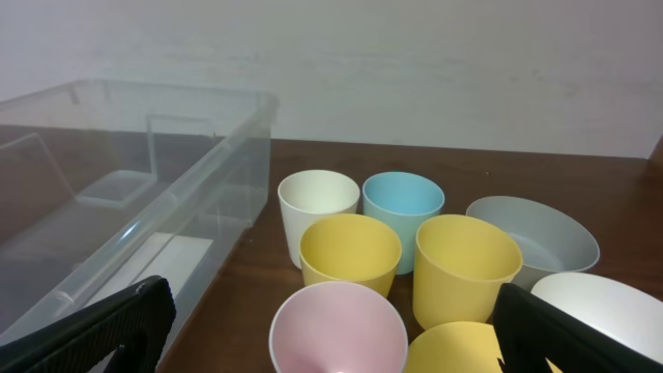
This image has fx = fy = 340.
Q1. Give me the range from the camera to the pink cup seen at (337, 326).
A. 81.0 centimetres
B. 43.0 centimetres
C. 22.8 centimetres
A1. C

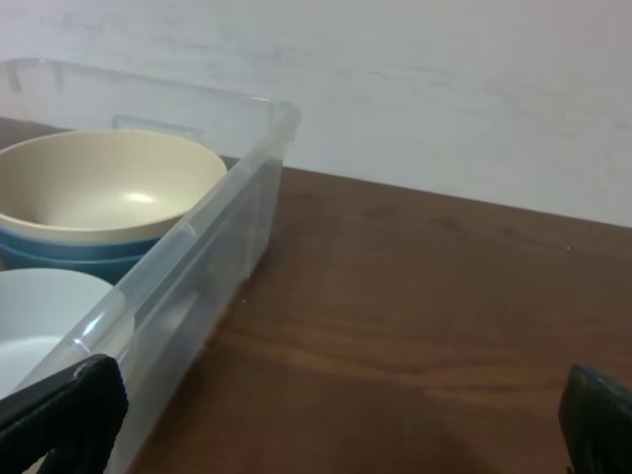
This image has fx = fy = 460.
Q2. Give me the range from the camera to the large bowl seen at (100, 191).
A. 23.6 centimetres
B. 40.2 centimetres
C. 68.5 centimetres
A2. B

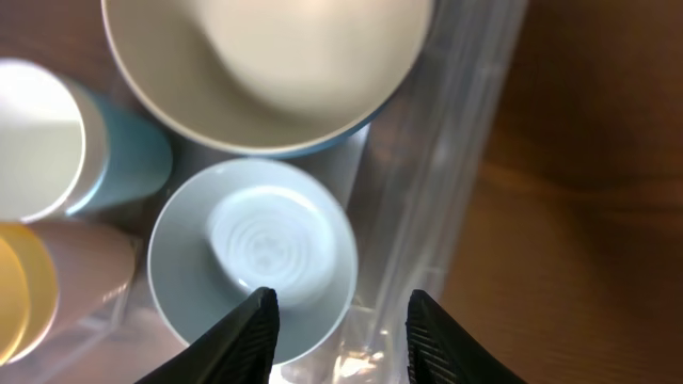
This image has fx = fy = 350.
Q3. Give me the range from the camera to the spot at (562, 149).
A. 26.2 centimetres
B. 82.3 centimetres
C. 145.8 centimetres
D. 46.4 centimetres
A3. A

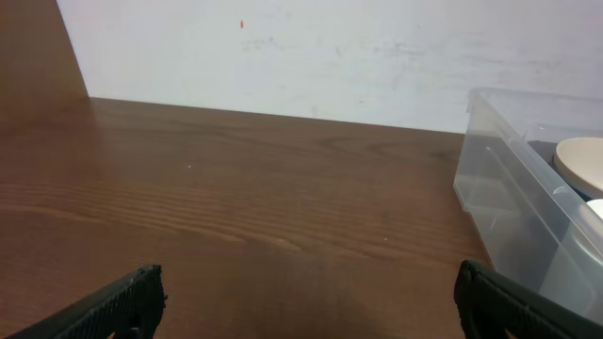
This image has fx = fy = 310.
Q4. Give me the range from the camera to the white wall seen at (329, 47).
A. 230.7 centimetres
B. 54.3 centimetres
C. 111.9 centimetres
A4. B

